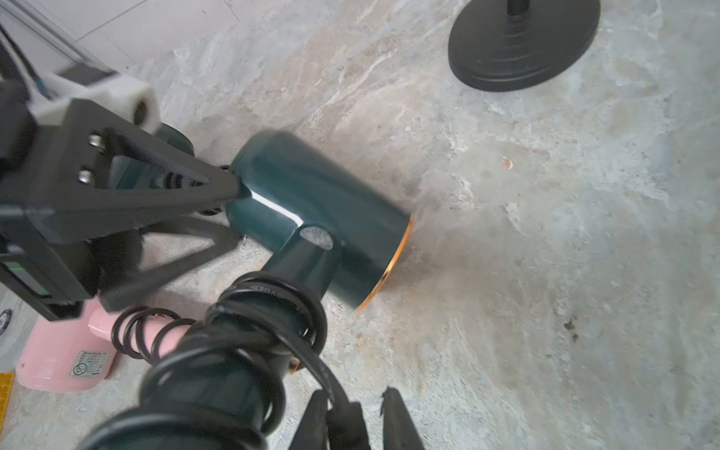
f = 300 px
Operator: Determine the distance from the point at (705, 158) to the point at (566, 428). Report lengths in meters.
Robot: about 0.174 m
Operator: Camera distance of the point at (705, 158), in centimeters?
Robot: about 18.7 cm
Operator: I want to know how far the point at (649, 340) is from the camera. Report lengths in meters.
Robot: about 0.165 m
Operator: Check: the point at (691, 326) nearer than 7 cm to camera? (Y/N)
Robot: N
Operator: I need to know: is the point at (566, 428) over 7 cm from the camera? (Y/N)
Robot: Y
